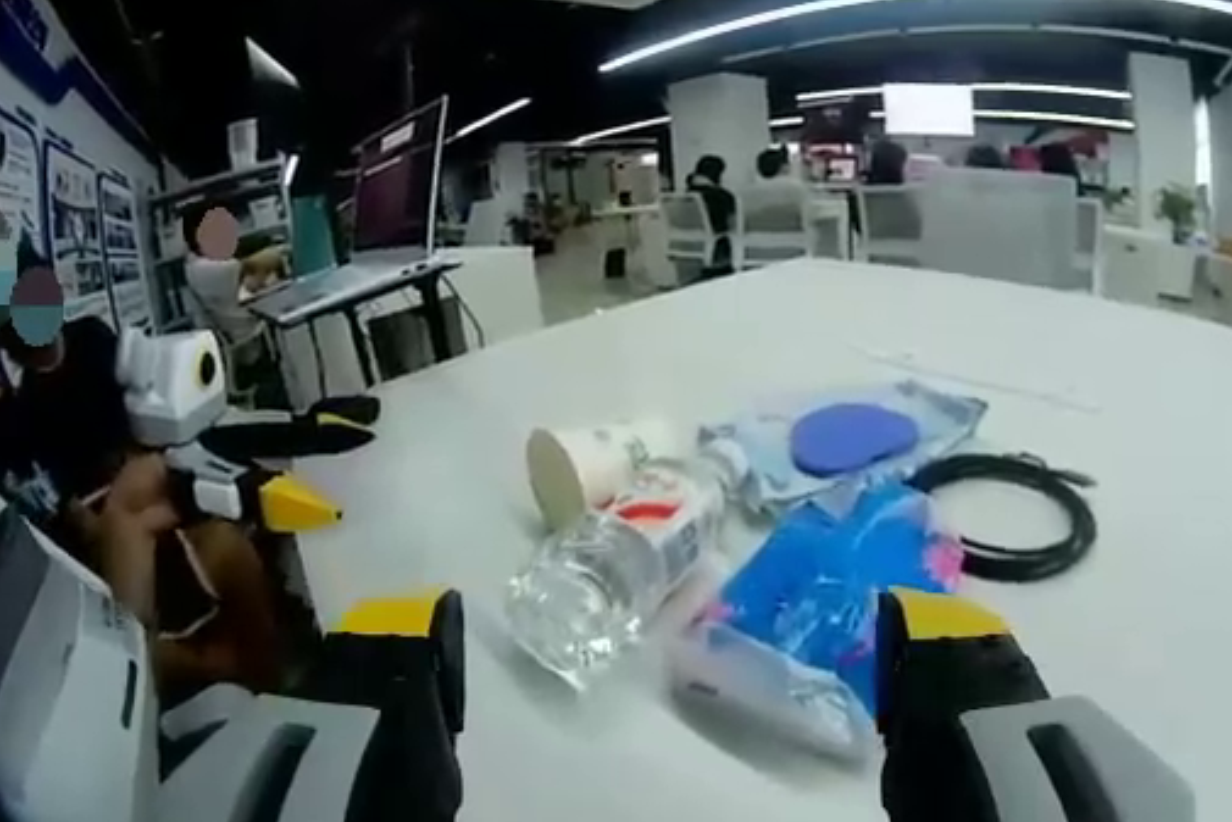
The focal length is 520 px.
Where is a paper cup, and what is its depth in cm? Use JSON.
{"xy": [579, 467], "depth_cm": 27.7}
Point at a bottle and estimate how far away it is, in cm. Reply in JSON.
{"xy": [596, 584], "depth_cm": 21.3}
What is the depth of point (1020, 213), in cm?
108.1
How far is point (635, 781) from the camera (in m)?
0.156
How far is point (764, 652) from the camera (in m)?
0.163
